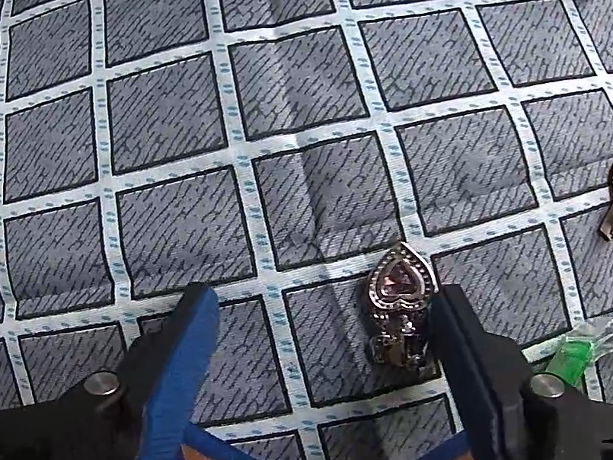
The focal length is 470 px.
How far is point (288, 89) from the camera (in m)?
0.14
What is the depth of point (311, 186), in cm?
13.3
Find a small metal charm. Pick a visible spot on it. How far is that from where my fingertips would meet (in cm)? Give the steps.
Where the fingertips would meet: at (323, 294), depth ≈ 13.1 cm
Small metal charm: at (402, 285), depth ≈ 12.2 cm
Ahead = object depth − fingertip depth = 12.2 − 13.1 = -0.9 cm
Right of the fingertips ≈ 2.1 cm
Down from the fingertips ≈ -0.4 cm
Distance = √(ahead² + right² + down²) = √((-0.9)² + 2.1² + (-0.4)²) = 2.3 cm
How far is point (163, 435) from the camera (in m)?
0.07
